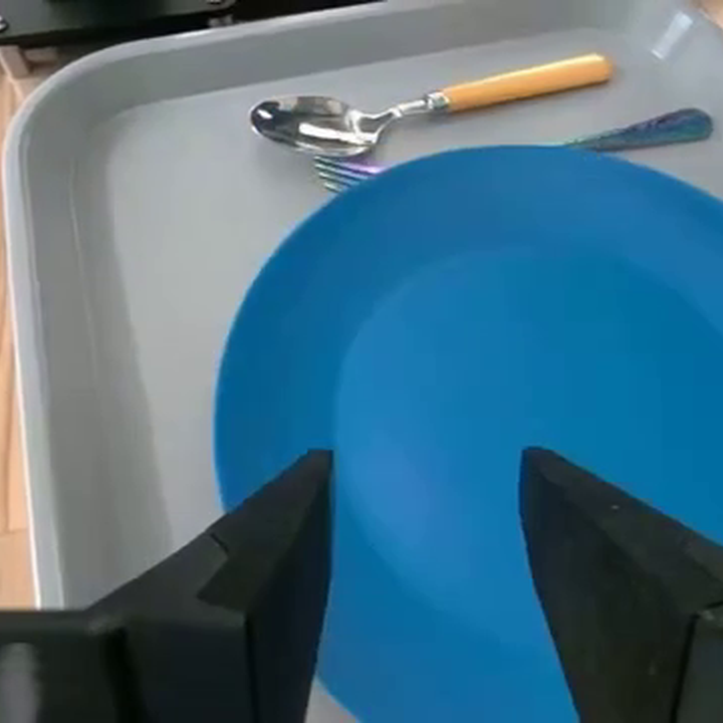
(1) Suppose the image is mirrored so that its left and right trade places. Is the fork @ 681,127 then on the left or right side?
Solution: left
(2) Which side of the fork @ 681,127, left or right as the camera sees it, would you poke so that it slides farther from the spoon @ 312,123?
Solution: left
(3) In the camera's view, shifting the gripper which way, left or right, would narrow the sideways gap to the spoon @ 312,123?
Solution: left
